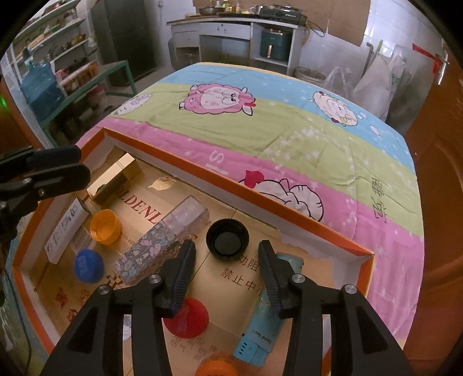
1. Kindly provide the distance between the black cap near <228, 238> and the bed near <289, 127>. (Unit: inches) No need to be exact. Tell me briefly.
6 in
2. Could a parallel gripper set to 2 in close around the black cap near <228, 238>?
yes
3. the depth at the box near <324, 228> (inches)? No need to be exact. Tell me briefly.
Close to 4 in.
4. Which of these is closer to the viewer: the bed near <289, 127> or the black cap near <228, 238>? Tell me briefly.
the black cap
